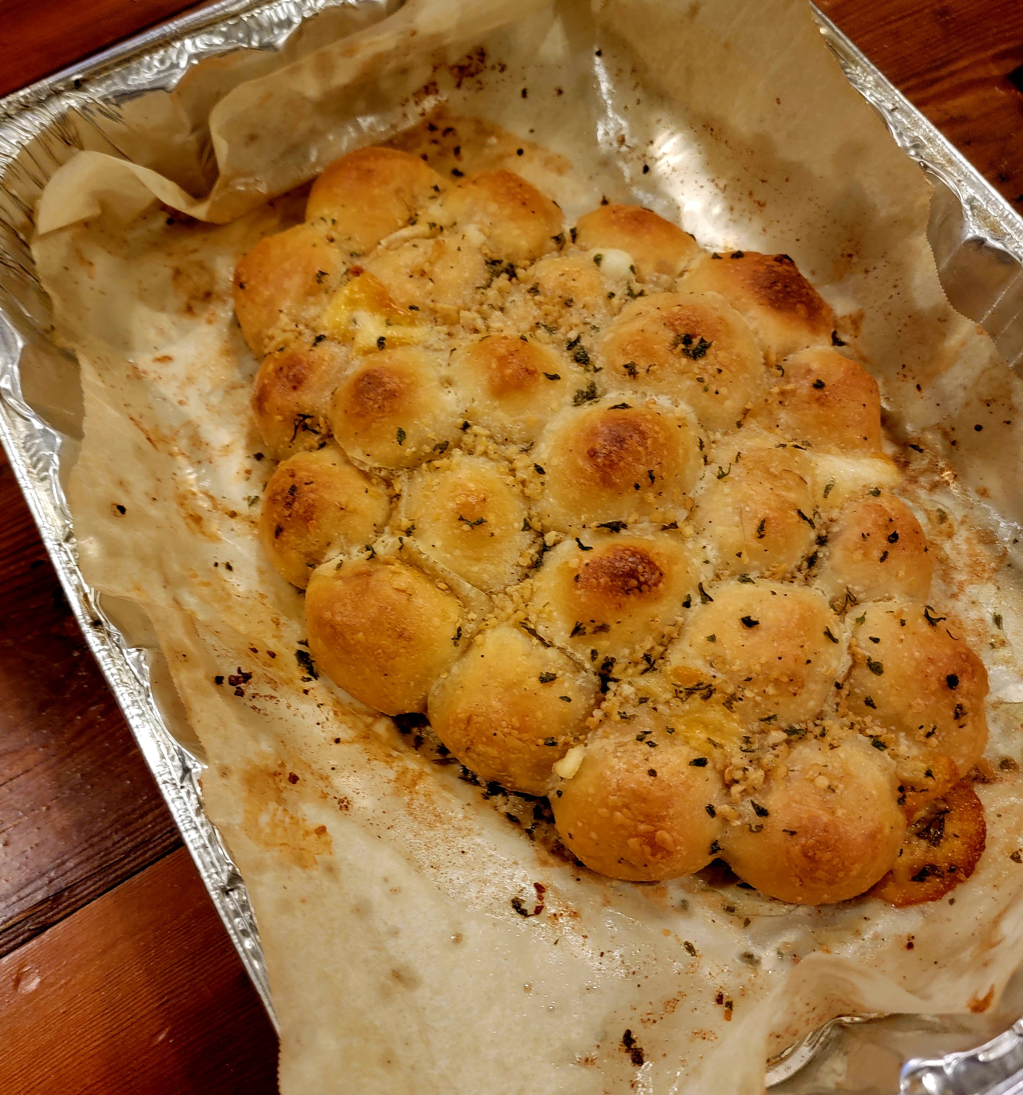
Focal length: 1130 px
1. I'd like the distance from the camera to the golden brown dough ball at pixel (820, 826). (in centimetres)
28 cm
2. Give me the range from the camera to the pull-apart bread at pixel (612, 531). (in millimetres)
310 mm
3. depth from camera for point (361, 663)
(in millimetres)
307 mm
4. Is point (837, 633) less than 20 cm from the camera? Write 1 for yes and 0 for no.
0
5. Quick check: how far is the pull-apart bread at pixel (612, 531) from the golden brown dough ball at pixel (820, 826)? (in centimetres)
9 cm
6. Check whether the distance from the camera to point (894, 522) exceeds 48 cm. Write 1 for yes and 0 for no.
0
